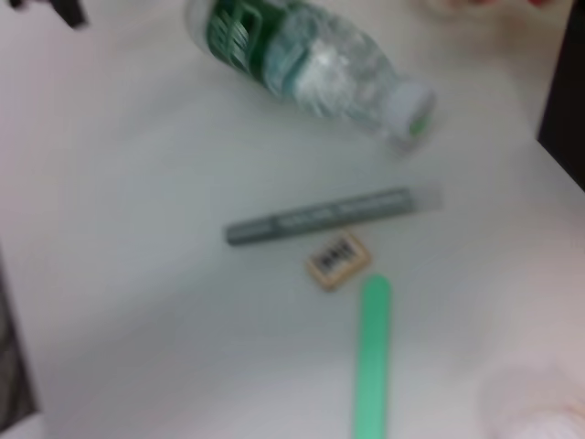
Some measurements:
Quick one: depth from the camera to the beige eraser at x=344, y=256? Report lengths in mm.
About 310 mm.
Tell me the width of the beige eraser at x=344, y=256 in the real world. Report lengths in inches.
About 0.9 in, judging by the image.
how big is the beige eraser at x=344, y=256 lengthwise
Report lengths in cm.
Somewhere around 3.3 cm.
